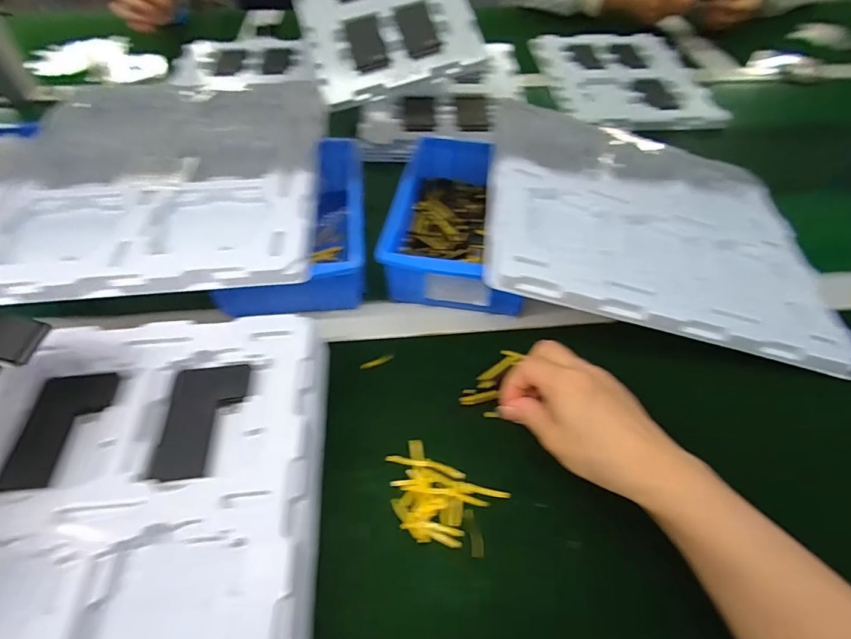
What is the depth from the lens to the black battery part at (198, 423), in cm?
30.2
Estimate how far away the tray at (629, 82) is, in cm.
72.3
